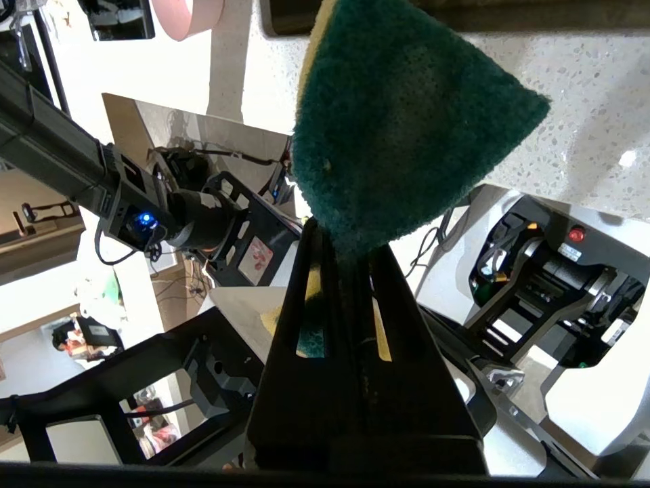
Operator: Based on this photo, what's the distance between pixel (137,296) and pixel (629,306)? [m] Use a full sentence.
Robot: The distance of pixel (137,296) from pixel (629,306) is about 1.38 meters.
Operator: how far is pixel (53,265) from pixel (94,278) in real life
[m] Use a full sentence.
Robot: As the crow flies, pixel (94,278) to pixel (53,265) is 1.95 meters.
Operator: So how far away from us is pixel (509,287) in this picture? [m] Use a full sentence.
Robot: From where the picture was taken, pixel (509,287) is about 1.01 meters away.
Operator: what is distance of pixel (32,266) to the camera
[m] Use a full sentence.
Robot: Seen from the camera, pixel (32,266) lies at a depth of 3.02 meters.
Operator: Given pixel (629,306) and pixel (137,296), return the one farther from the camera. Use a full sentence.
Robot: Given pixel (629,306) and pixel (137,296), the farther one from the lens is pixel (137,296).
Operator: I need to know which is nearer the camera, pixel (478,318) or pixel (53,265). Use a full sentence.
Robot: Of pixel (478,318) and pixel (53,265), the lower depth value goes to pixel (478,318).
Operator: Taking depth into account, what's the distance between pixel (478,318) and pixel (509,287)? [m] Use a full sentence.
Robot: The vector from pixel (478,318) to pixel (509,287) has a length of 0.12 meters.
